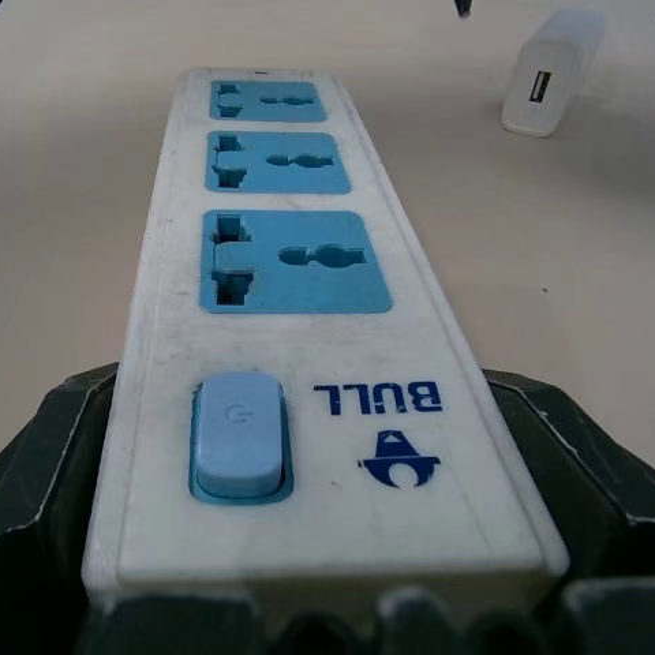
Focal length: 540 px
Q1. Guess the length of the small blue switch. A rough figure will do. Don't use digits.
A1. sixteen millimetres

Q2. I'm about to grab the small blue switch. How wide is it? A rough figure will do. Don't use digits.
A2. eleven millimetres

